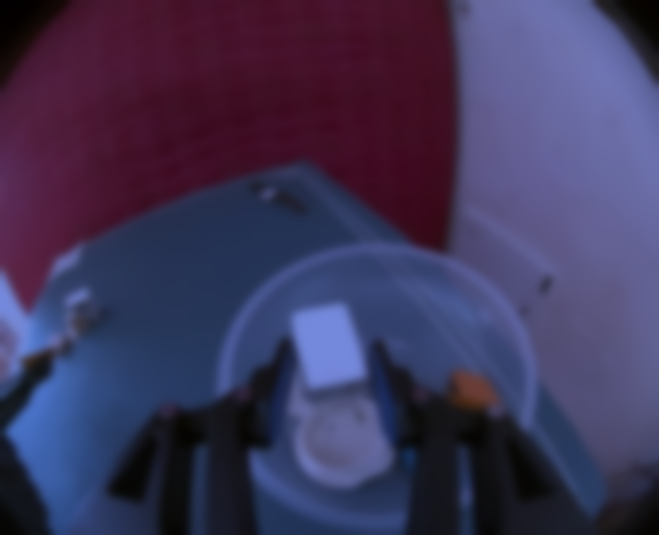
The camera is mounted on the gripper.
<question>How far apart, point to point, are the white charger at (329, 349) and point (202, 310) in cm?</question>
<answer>My estimate is 19 centimetres.</answer>
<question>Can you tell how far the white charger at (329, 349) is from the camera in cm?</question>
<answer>Maybe 11 centimetres.</answer>
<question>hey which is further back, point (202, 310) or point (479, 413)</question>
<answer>Point (202, 310) is the farther one.</answer>
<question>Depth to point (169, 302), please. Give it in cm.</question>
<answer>The camera is 26 centimetres from point (169, 302).</answer>
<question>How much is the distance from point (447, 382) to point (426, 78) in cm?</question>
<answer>~75 centimetres</answer>
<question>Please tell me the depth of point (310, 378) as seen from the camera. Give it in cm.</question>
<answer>10 centimetres or so.</answer>
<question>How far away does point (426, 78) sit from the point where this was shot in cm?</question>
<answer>It's roughly 51 centimetres from the lens.</answer>
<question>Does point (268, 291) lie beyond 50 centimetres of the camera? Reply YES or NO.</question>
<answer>NO.</answer>
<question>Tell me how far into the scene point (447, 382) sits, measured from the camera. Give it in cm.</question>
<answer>Looks like 17 centimetres.</answer>
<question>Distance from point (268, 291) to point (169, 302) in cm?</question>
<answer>It's about 15 centimetres.</answer>
